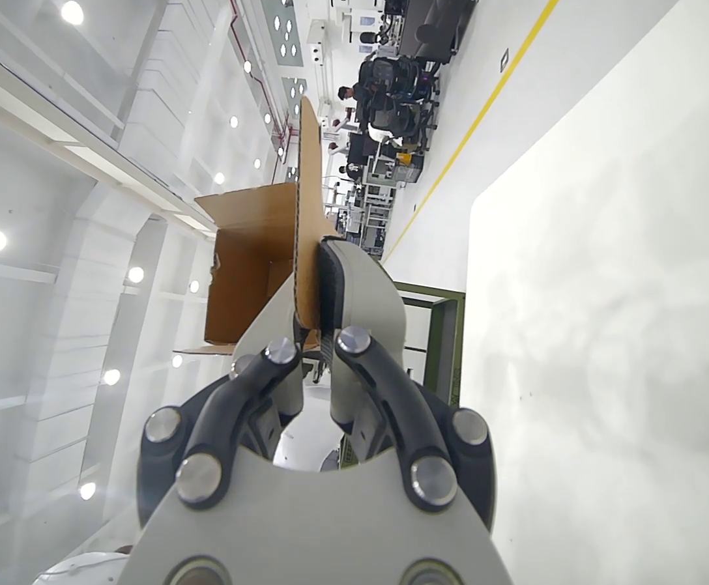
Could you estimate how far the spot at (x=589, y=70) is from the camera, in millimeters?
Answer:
Its depth is about 1267mm.
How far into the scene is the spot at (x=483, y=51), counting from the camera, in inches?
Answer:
It's roughly 105.0in from the lens.
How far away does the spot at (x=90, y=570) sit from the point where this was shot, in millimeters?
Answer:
About 347mm.
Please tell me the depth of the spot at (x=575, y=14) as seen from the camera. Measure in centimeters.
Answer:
137.3cm from the camera.
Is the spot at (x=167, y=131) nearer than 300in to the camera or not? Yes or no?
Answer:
yes
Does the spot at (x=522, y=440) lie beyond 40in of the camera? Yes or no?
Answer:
no
